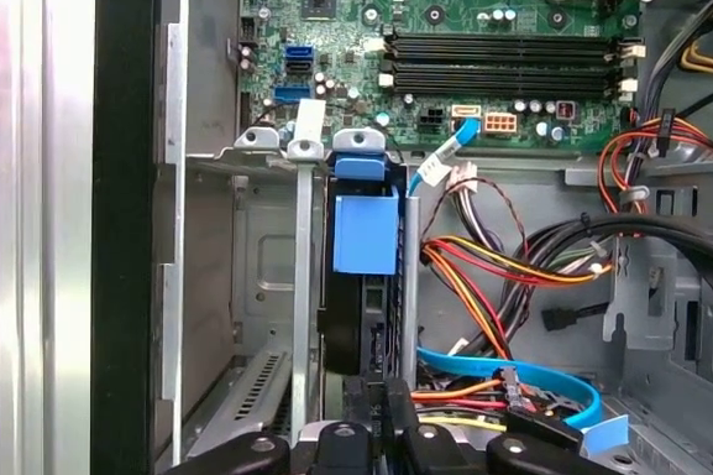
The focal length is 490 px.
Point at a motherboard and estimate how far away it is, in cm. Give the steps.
Position in the image: (405, 16)
Edge pixels: (241, 26), (635, 29)
Size in the image = √((635 - 241)² + (29 - 26)²) = 394 px
Real size ≈ 24.2 cm
Distance = focal length · real size / size in the image = 490 · 24.2 / 394 = 30.1 cm
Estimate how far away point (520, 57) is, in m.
0.294
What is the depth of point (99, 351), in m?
0.151
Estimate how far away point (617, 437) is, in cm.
12.9
